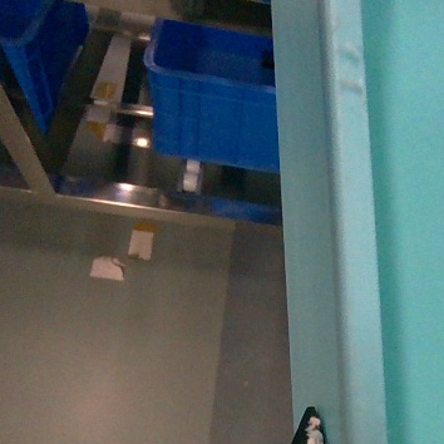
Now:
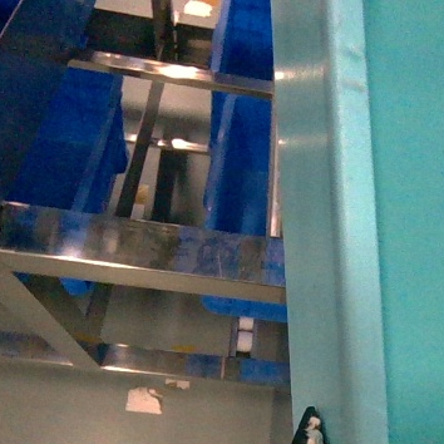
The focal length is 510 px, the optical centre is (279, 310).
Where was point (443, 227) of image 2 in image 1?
out of view
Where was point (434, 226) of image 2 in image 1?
out of view
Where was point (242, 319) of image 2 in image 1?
[190, 161]
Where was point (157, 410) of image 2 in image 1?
[120, 277]
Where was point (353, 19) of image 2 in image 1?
on the gripper
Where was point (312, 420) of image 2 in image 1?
on the gripper
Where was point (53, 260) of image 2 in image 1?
out of view
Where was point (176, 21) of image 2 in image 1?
out of view
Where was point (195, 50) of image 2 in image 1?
out of view
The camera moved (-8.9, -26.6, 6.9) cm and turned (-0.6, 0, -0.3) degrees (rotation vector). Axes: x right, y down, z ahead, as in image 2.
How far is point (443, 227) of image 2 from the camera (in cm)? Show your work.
Match in image 1: out of view, so can't triangulate
Estimated depth ≈ 16.2 cm
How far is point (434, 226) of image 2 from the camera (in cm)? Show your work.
Match in image 1: out of view, so can't triangulate
Estimated depth ≈ 16.2 cm
